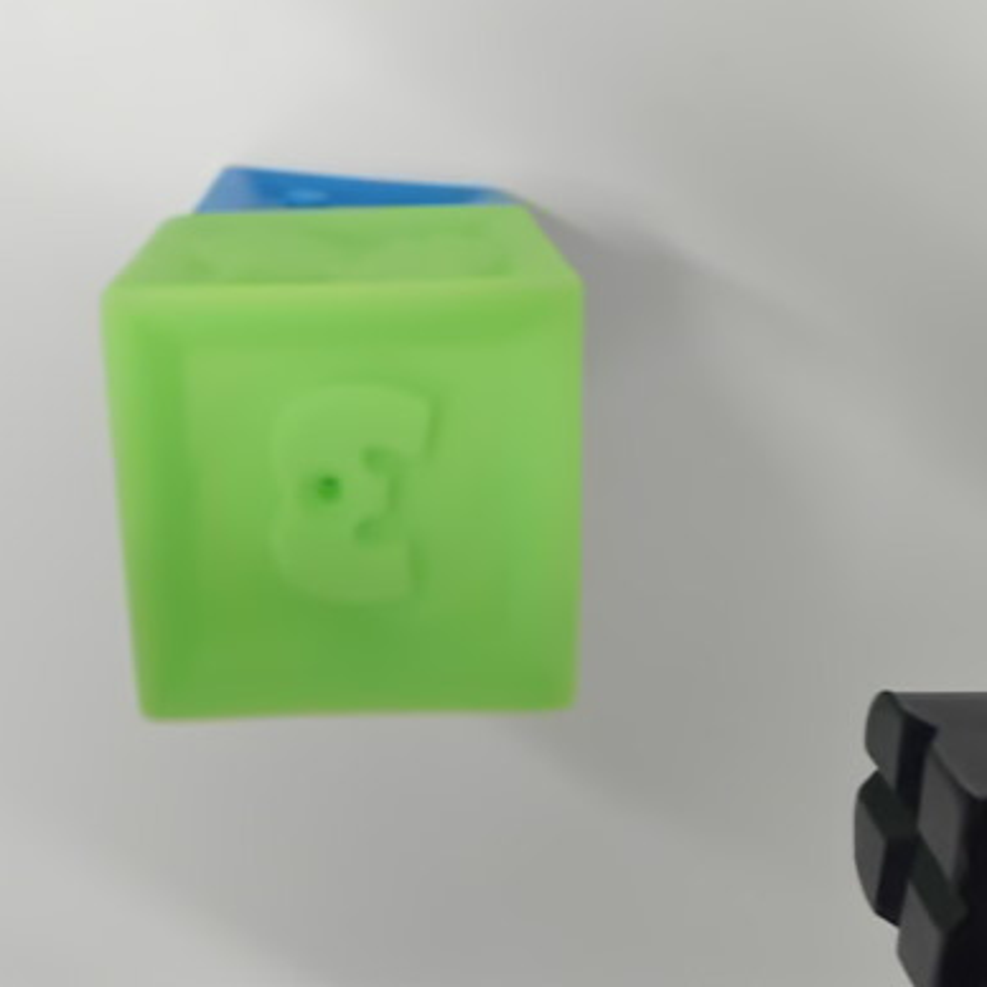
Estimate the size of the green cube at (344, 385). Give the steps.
Actual size: about 7.0 cm
Endpoints: (340, 209), (352, 710)
Apparent size = sqrt((352 - 340)^2 + (710 - 209)^2) = 501 px
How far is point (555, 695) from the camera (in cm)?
15.9
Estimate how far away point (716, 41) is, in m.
0.234
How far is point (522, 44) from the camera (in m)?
0.234
